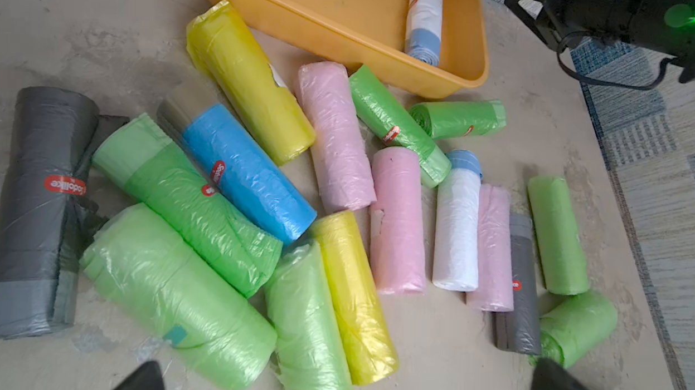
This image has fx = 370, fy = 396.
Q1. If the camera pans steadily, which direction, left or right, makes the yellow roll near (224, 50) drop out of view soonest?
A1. right

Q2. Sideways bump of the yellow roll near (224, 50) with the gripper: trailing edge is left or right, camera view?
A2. right

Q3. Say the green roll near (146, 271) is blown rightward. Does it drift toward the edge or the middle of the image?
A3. the middle

